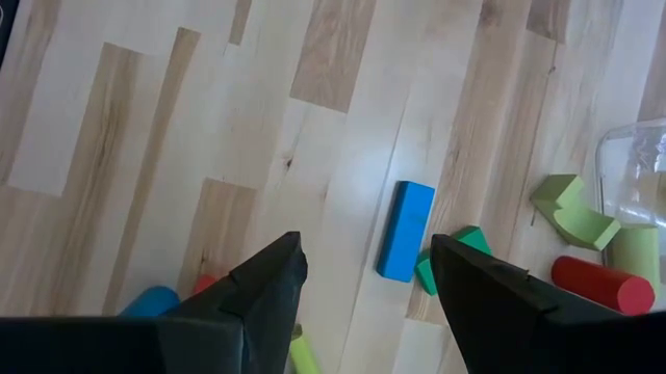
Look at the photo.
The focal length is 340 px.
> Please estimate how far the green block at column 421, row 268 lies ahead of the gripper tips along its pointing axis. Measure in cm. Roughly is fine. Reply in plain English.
Along the tool axis, the green block at column 421, row 268 sits beyond the tool tip by 12 cm.
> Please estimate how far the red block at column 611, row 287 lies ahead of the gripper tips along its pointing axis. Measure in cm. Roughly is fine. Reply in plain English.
Along the tool axis, the red block at column 611, row 287 sits beyond the tool tip by 11 cm.
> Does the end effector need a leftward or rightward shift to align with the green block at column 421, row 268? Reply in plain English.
Relative to the end effector, the green block at column 421, row 268 falls on the right.
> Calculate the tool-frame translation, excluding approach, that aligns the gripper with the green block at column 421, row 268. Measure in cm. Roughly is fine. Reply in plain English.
Aligning the claw with the green block at column 421, row 268 in the end effector's frame takes 5 cm right and 9 cm down.
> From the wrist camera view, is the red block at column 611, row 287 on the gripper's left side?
no
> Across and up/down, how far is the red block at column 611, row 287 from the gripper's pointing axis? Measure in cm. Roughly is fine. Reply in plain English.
The sideways and vertical offset from the gripper's axis to the red block at column 611, row 287 is 19 cm right and 10 cm down.
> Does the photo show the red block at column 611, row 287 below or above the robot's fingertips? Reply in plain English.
The red block at column 611, row 287 appears below the robot's fingertips in the photo.
